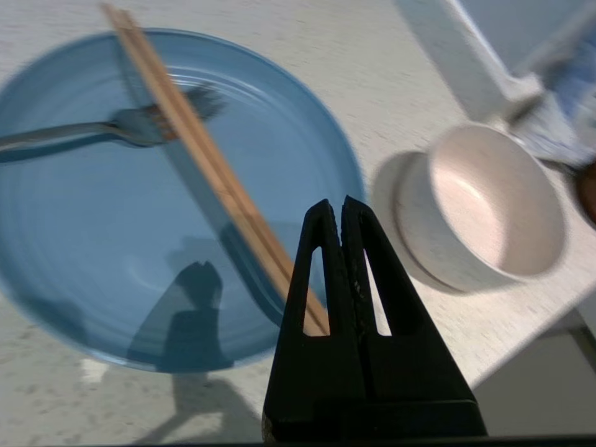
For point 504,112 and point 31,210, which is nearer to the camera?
point 31,210

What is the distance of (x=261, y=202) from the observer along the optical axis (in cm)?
25.8

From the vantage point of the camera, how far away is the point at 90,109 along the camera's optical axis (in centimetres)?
24.4

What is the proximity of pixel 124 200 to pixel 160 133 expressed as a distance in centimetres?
5.1

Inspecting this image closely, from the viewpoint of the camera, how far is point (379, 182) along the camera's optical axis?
1.006ft

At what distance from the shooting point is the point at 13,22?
26.2cm

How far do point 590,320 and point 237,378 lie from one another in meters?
0.357

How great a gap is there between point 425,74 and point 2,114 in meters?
0.333

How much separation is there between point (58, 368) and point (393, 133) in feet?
0.927

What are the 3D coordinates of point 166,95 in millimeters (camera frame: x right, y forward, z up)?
(-79, 243, 76)

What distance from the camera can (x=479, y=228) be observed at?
0.312 metres

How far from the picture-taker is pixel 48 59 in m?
0.233

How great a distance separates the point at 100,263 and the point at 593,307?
0.424 m

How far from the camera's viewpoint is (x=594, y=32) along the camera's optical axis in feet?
1.068

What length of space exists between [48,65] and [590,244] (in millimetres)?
462

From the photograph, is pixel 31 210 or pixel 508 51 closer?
pixel 31 210

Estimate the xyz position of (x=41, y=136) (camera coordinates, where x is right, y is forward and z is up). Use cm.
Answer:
(-13.2, 21.1, 4.5)

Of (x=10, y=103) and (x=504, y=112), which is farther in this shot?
(x=504, y=112)

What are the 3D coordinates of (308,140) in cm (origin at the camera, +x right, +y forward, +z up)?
(0.7, 28.1, 5.7)

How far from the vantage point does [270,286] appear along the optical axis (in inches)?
9.25

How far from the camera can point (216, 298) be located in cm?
22.3
